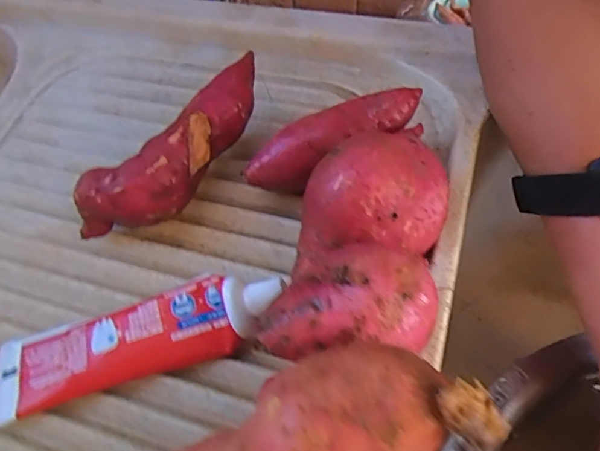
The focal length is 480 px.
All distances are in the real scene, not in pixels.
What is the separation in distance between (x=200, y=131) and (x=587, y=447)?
0.26 m

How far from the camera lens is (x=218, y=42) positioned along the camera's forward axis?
1.143ft

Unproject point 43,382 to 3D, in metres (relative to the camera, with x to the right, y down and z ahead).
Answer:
(-0.126, 0.077, 0.234)

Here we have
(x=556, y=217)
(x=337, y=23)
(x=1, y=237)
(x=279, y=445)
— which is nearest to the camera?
(x=279, y=445)

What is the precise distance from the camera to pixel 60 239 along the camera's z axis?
283 mm

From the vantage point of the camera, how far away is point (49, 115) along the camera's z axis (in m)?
0.34

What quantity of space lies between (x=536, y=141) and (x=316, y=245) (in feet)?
0.39

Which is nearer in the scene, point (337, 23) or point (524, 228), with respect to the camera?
point (337, 23)

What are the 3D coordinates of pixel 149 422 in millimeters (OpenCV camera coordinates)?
(-71, 93, 225)

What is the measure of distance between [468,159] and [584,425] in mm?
152

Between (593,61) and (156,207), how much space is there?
225 millimetres

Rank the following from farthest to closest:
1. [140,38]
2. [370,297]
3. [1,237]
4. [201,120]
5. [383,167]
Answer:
[140,38] → [1,237] → [201,120] → [383,167] → [370,297]

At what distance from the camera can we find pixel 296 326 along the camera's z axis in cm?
17.0

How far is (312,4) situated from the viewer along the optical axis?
1.74 meters

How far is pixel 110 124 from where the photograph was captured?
32.5cm

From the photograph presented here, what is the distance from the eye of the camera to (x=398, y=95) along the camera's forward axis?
0.822ft

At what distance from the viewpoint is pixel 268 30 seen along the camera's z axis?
33.1cm

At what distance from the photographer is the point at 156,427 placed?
0.736ft

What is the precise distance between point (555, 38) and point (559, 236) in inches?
3.71

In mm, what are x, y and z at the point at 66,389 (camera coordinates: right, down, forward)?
(-113, 79, 230)

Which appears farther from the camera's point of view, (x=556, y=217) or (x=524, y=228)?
(x=524, y=228)

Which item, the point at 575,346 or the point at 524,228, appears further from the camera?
the point at 524,228

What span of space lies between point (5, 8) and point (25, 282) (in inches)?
10.24
